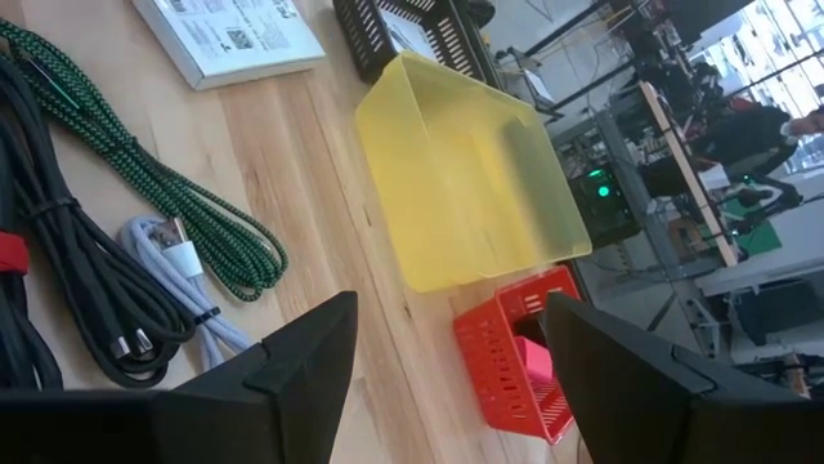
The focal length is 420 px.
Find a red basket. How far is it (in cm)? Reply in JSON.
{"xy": [524, 406], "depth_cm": 29.8}
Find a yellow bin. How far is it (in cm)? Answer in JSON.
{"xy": [482, 214], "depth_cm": 45.0}
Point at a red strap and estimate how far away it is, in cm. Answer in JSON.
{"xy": [13, 245], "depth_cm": 14.7}
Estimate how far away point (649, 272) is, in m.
2.847
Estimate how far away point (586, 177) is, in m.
2.686
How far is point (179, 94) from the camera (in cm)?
24.3
